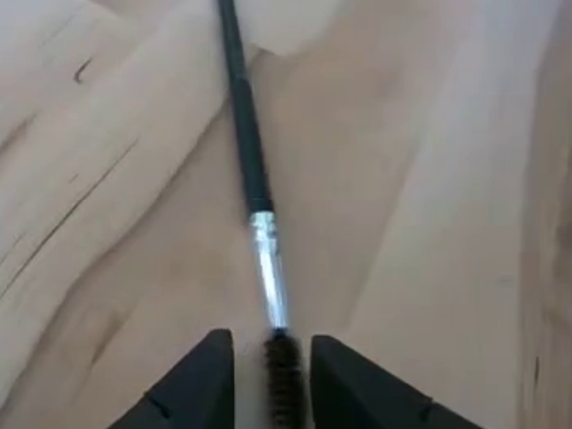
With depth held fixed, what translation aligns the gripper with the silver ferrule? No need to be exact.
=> 0 centimetres left, 2 centimetres up
